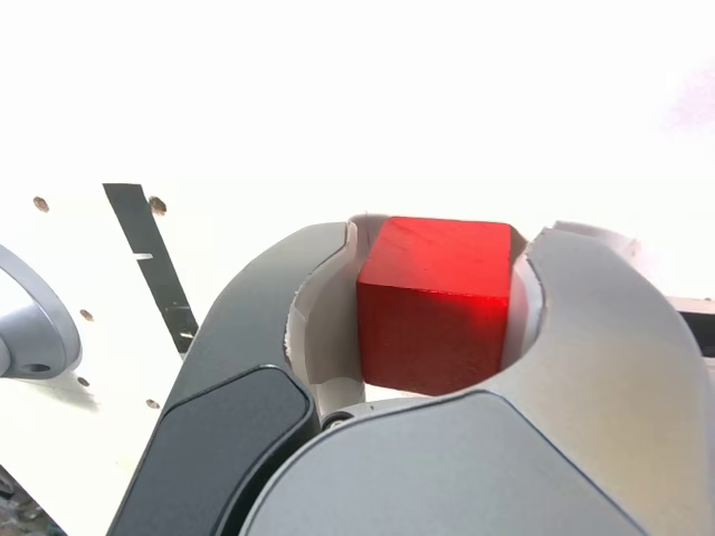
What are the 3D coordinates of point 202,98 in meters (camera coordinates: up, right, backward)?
(0.057, -0.051, -0.145)

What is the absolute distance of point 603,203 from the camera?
0.419 feet

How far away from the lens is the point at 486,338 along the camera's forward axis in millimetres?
111

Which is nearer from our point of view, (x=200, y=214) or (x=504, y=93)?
(x=504, y=93)

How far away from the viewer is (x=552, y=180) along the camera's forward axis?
0.128 meters

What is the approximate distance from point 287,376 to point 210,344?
18 millimetres

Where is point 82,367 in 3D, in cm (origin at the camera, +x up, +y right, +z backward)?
(-6.2, -16.9, -26.9)

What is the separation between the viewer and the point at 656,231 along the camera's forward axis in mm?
128

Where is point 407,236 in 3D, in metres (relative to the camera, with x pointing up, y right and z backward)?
(0.010, 0.016, -0.134)

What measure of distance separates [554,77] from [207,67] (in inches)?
4.10

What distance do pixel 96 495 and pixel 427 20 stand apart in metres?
0.464

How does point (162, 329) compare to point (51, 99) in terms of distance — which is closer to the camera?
point (51, 99)

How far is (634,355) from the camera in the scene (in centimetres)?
6.6

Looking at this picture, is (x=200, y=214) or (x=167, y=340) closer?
(x=200, y=214)

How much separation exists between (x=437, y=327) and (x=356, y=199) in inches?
2.26

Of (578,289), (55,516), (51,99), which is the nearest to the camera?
(578,289)

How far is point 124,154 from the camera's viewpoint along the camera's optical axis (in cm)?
16.8

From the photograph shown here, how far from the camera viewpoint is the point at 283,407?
0.068m

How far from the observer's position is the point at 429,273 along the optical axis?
0.379 feet

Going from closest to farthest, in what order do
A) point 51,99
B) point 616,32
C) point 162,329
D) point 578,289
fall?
point 578,289, point 616,32, point 51,99, point 162,329

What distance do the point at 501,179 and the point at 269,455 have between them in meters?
0.105

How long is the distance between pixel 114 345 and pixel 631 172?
10.06 inches

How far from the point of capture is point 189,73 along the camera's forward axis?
0.465ft
